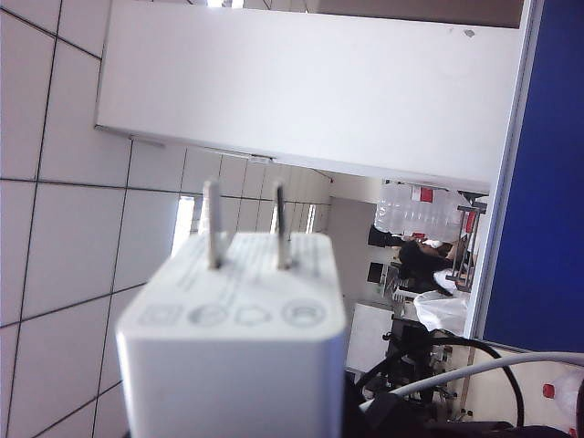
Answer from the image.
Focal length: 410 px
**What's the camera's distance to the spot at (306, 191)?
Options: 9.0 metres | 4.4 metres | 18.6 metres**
4.4 metres

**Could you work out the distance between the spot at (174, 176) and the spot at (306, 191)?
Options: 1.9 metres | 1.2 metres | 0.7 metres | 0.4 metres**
1.9 metres

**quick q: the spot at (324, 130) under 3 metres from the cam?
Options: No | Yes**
Yes

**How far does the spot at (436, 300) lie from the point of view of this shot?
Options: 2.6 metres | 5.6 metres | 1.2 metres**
2.6 metres

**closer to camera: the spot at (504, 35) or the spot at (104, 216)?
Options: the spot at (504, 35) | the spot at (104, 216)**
the spot at (504, 35)

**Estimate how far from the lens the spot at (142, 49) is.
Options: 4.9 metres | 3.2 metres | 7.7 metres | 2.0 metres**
2.0 metres

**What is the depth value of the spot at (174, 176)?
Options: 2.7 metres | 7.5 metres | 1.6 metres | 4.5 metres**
2.7 metres

